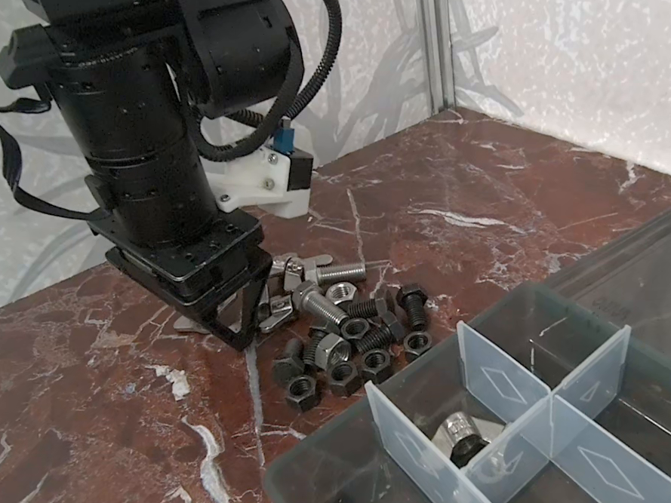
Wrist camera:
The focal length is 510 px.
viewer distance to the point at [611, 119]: 54 centimetres
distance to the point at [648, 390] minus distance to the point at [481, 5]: -40 centimetres
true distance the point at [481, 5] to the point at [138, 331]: 54 centimetres
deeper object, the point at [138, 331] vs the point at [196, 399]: the point at [138, 331]
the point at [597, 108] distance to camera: 56 centimetres
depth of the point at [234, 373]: 39 centimetres
